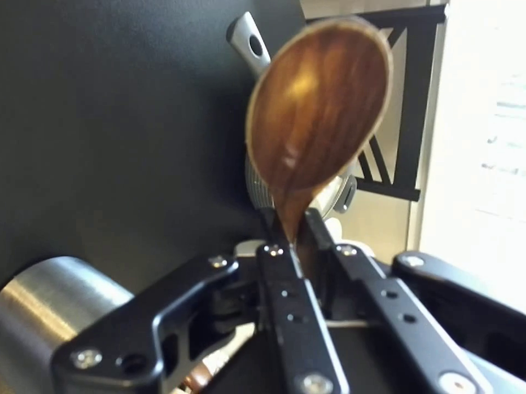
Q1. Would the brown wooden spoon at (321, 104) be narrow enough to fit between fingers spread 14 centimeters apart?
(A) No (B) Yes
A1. B

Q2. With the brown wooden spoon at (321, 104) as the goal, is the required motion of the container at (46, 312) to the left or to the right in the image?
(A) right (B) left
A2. A

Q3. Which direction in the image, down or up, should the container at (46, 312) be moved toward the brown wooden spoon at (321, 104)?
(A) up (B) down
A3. A

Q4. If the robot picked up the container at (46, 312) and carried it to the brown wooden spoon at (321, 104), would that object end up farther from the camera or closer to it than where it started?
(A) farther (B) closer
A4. B

